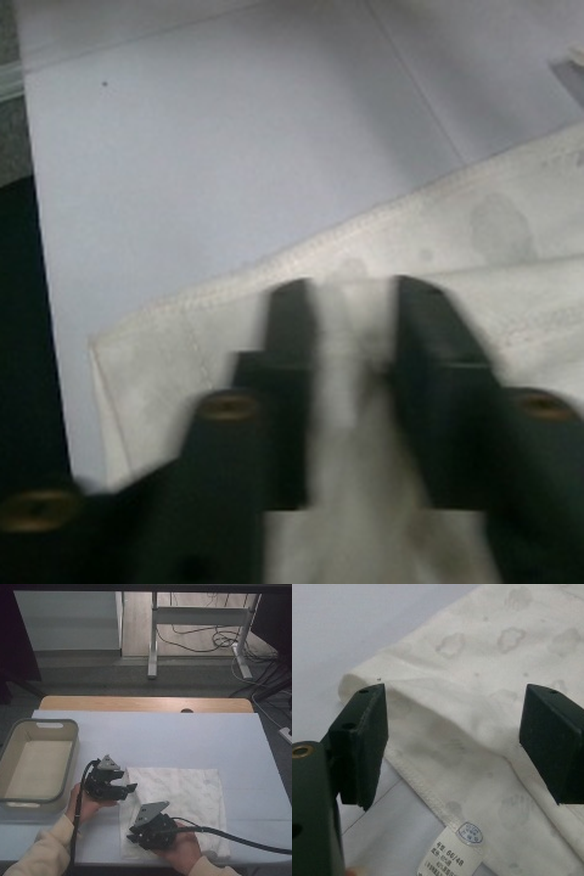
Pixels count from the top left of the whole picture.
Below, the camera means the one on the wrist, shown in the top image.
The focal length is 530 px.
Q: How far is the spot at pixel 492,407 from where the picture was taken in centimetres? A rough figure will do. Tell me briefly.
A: About 7 cm.
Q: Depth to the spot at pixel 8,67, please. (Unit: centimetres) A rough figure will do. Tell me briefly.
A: Maybe 107 cm.
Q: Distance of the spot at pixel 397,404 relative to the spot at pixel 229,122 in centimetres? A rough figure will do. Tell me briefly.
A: ~9 cm
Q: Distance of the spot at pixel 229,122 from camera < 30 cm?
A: Yes
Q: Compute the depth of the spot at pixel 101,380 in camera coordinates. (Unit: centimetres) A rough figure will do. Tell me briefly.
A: Depth: 12 cm.
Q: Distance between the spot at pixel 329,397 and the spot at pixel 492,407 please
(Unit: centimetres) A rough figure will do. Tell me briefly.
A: That's roughly 3 cm.
